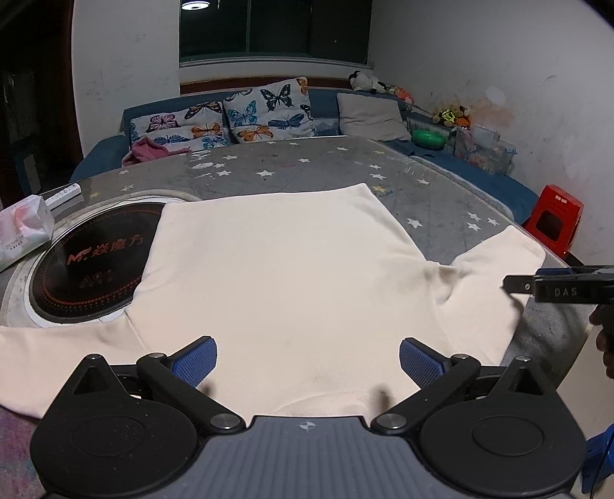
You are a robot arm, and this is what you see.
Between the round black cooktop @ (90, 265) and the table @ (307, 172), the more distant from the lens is the table.
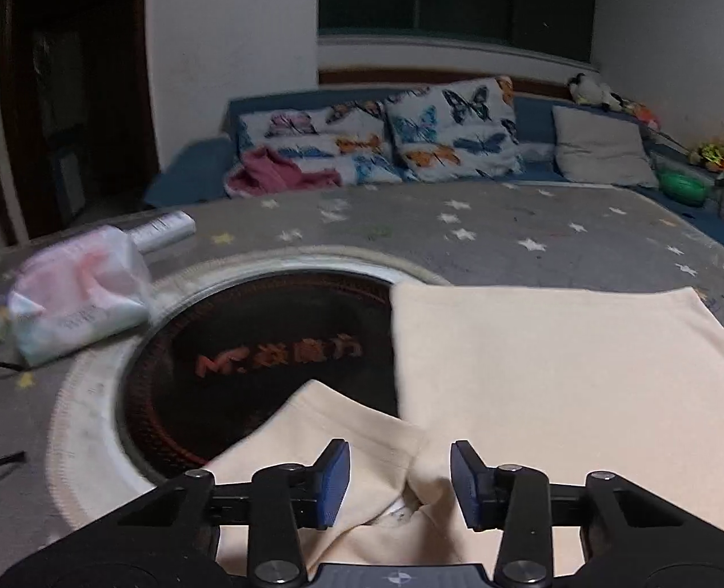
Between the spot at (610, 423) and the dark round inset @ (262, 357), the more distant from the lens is the dark round inset @ (262, 357).
